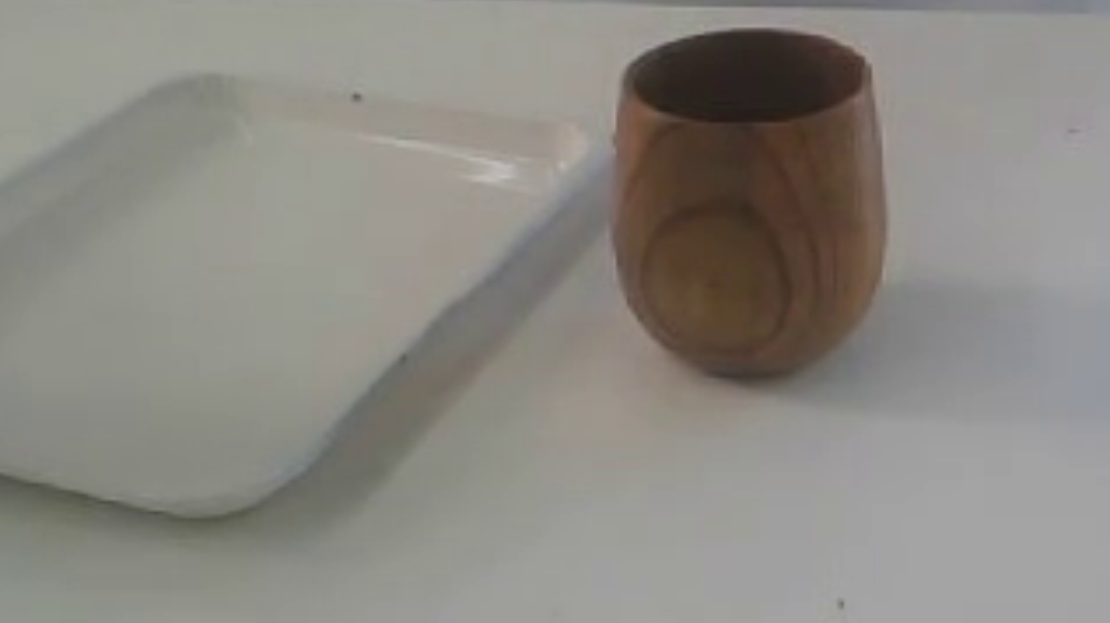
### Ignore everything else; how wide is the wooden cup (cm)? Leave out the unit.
7.1

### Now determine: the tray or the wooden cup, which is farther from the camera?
tray

